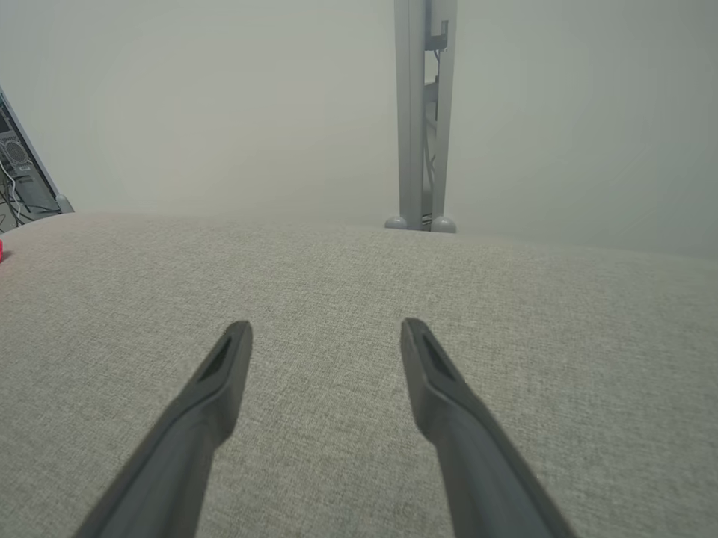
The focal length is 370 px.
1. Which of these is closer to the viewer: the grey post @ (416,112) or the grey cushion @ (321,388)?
grey cushion
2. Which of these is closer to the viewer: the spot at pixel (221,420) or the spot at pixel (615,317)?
spot at pixel (221,420)
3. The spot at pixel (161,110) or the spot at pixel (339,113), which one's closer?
spot at pixel (339,113)
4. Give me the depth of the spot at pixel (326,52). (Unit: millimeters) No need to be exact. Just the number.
539
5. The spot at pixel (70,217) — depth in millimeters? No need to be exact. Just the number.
473
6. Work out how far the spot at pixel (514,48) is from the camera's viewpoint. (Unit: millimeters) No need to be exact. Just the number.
472
